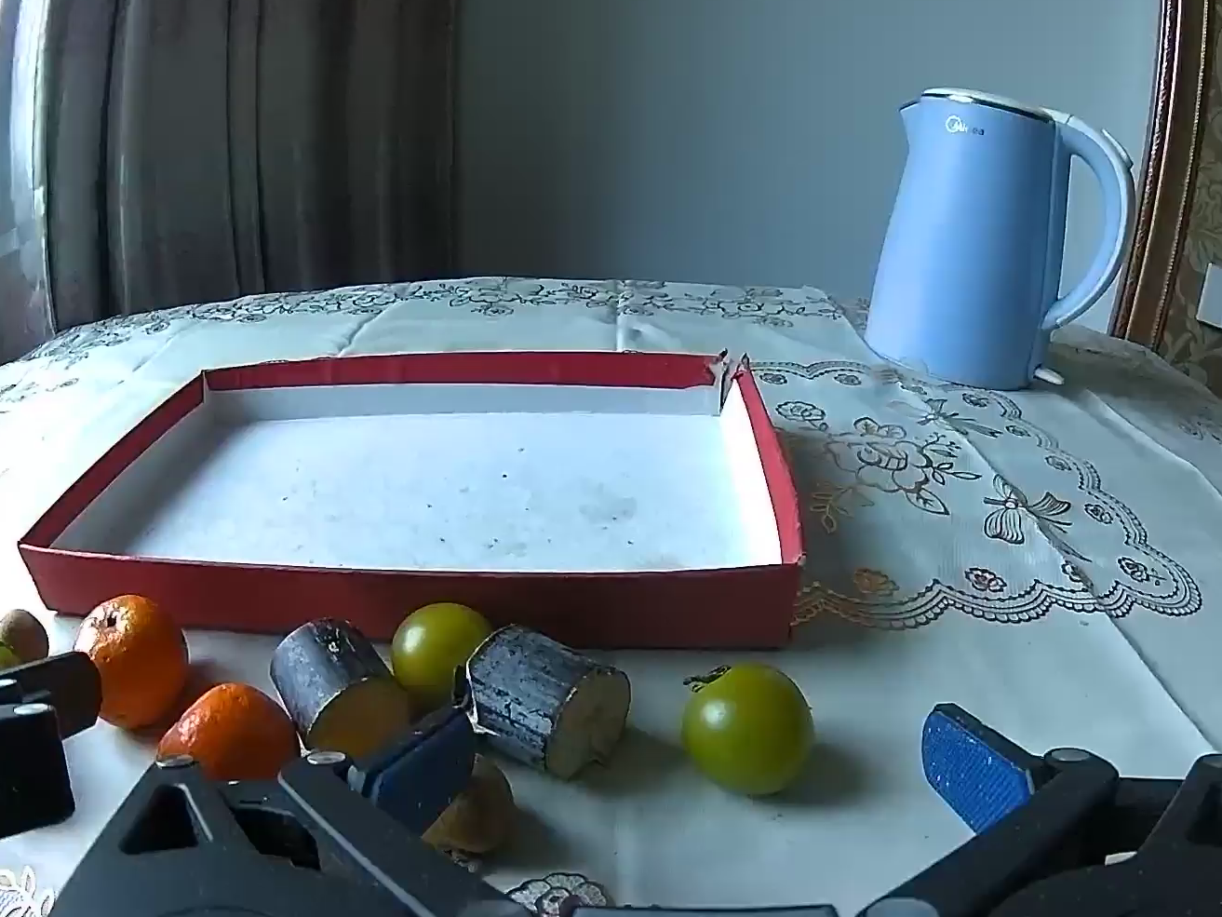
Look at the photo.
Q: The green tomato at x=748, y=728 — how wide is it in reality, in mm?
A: about 35 mm
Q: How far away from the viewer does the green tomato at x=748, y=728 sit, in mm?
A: about 173 mm
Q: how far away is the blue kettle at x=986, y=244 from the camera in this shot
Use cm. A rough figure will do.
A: about 45 cm
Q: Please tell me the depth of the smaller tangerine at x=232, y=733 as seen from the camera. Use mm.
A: about 134 mm
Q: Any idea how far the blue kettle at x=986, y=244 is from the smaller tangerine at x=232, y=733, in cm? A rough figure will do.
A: about 53 cm
